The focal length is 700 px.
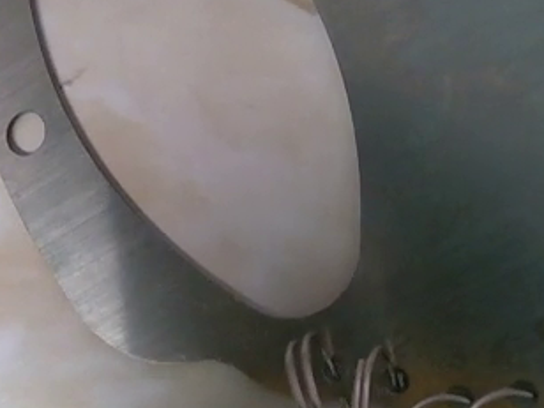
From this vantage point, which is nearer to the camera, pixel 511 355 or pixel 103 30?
pixel 511 355

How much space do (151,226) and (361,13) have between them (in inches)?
2.12

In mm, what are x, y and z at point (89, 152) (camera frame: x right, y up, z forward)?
(-36, 10, 133)

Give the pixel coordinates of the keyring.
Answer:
[83, 241]

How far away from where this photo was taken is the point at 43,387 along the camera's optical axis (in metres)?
0.129

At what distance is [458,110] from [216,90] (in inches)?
1.67

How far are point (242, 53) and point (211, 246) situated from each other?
3.6 centimetres

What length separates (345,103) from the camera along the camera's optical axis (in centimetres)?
12.3

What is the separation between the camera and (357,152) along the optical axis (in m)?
0.122

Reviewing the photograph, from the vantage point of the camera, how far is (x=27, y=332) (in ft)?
0.429

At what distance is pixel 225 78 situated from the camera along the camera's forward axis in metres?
0.129

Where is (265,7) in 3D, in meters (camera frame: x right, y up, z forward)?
(-0.001, 0.036, 0.129)

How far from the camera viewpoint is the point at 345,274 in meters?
0.120

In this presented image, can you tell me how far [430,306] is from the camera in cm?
11.6

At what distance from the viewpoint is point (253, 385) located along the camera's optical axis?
121mm

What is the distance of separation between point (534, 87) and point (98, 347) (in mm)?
88
